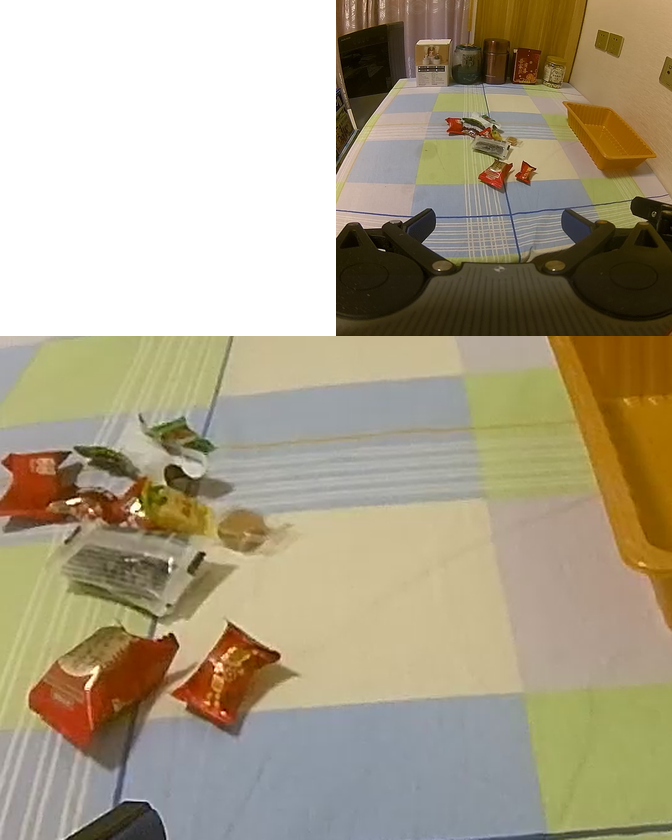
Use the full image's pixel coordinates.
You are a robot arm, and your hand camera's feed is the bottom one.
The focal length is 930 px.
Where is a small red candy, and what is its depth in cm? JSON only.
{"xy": [227, 671], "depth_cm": 39.3}
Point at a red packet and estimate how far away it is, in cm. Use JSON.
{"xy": [100, 682], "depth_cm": 38.0}
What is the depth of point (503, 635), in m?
0.424
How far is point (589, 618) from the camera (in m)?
0.431
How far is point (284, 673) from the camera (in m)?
0.413
